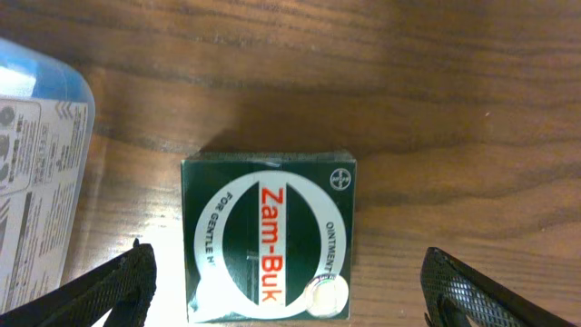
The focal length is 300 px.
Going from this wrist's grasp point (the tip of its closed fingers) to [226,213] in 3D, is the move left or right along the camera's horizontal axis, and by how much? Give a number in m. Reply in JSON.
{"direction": "left", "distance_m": 0.022}

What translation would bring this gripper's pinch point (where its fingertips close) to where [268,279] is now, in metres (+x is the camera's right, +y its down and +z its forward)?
(-0.007, 0.008, 0.014)

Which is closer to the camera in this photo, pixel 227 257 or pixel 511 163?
pixel 227 257

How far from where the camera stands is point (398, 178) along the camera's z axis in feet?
0.446

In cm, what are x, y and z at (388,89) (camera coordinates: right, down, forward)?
(4.5, -3.3, 13.1)

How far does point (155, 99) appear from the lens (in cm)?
12.4

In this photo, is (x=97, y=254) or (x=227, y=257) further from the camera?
(x=97, y=254)

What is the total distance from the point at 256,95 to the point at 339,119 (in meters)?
0.038

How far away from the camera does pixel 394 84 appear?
0.131 metres

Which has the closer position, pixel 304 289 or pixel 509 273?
pixel 304 289

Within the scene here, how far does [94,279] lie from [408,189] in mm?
123

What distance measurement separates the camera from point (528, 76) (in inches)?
5.36

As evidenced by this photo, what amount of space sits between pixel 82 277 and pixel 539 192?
18.7cm

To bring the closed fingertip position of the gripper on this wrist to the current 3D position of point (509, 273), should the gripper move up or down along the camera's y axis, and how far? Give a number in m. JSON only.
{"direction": "down", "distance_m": 0.021}

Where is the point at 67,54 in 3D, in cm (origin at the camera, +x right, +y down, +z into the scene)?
(-9.0, -4.4, 11.9)

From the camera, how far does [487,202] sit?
141mm

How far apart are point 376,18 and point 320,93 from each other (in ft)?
0.133

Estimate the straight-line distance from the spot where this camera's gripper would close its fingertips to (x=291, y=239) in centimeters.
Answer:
1.5

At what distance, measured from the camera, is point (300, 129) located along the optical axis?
13.0 centimetres

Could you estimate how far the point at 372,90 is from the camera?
13.1 cm

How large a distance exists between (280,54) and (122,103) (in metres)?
0.070

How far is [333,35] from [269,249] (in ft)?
0.303

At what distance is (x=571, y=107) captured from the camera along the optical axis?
0.139 metres

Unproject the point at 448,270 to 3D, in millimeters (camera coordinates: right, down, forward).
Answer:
(44, 30, 81)

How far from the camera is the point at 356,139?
0.132 m
